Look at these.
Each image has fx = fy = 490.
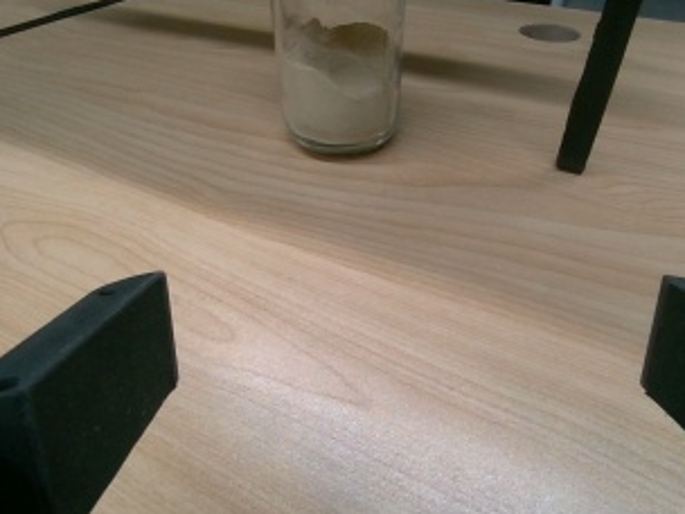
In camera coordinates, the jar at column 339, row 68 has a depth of 0.214 m.
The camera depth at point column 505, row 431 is 0.136 m.
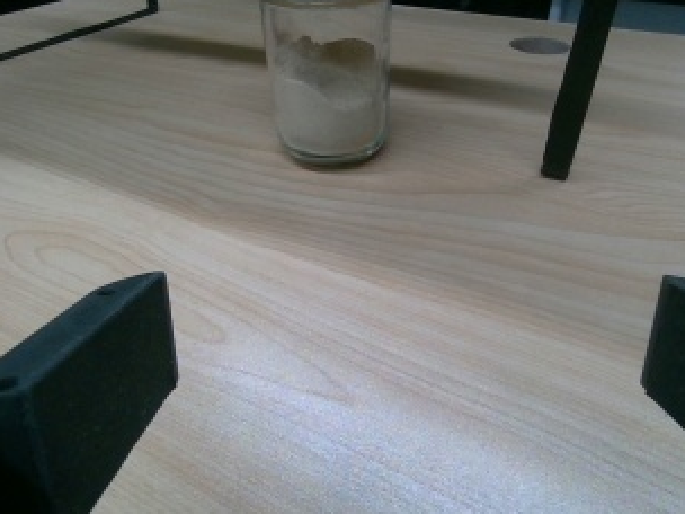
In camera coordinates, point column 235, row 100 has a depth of 0.328 m.
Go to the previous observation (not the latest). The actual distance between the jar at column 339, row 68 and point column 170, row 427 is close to 0.157 m.
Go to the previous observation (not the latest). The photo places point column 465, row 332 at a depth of 0.163 m.
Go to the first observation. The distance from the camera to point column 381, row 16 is 0.205 m.
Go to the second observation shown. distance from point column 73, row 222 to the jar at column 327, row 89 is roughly 0.130 m
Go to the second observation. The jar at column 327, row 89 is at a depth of 0.226 m.
